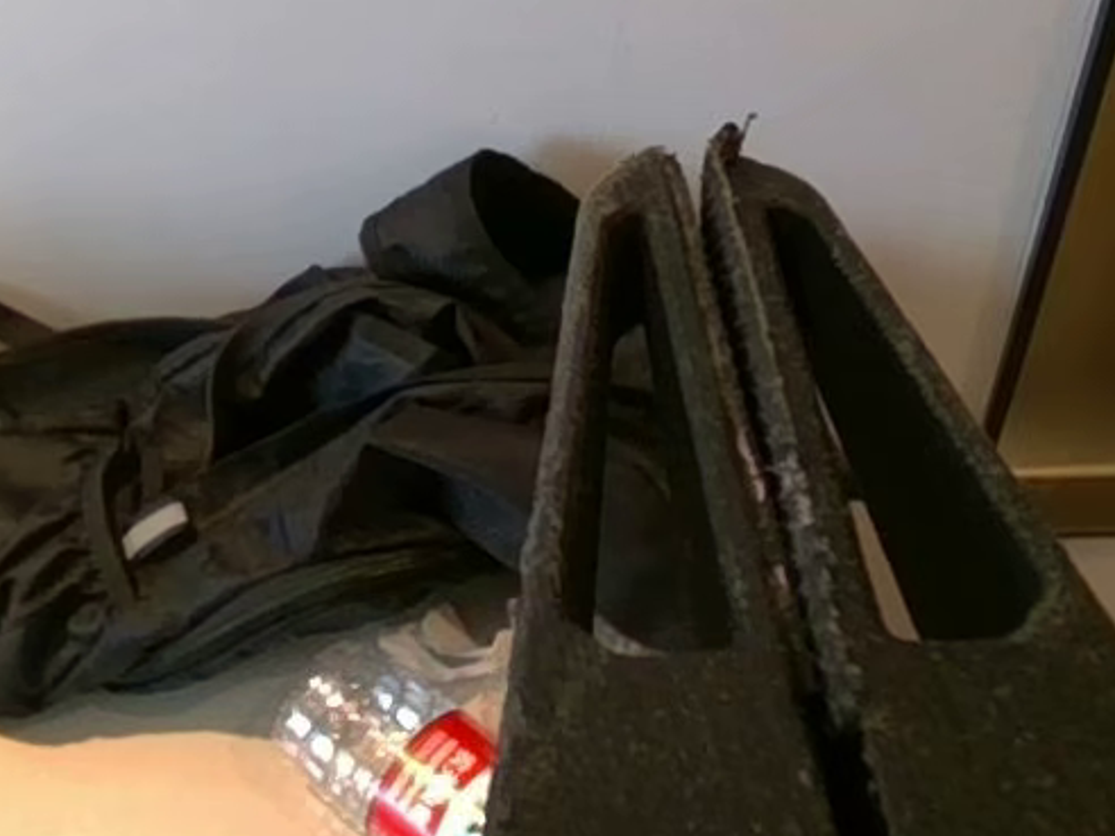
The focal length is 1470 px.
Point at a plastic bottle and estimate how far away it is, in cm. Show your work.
Pixel: (393, 755)
Opposite edges: (356, 829), (459, 705)
Size in the image = √((459 − 356)² + (829 − 705)²) = 161 px
Physical size ≈ 7.2 cm
Distance from the camera = focal length × physical size / size in the image = 1470 × 7.2 / 161 = 65.7 cm
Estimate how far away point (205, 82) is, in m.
0.731
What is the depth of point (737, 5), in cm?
68.9
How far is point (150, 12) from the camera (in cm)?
70.0
